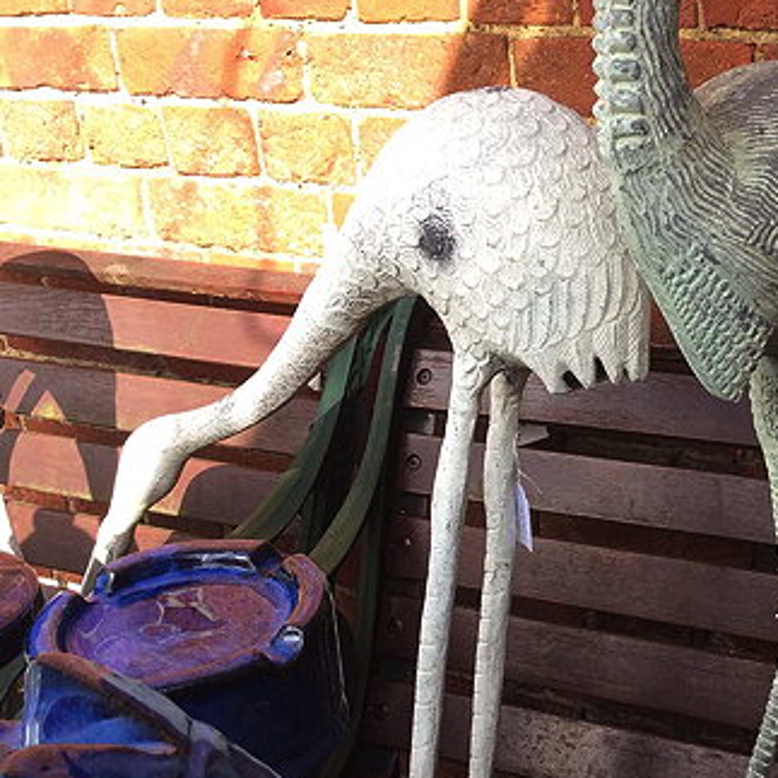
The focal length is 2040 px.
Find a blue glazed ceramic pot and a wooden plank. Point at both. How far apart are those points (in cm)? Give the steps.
Blue glazed ceramic pot: pixel (220, 644), depth ~ 125.7 cm
Wooden plank: pixel (743, 507), depth ~ 154.5 cm
Gap across the image ~ 35.1 cm
Depth gap = 154.5 - 125.7 = 28.8 cm
Distance = sqrt(gap across the image**2 + depth gap**2) = sqrt(35.1**2 + 28.8**2) = 45.4 cm
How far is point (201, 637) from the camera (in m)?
1.268
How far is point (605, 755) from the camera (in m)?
1.573
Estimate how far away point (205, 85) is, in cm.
178.2
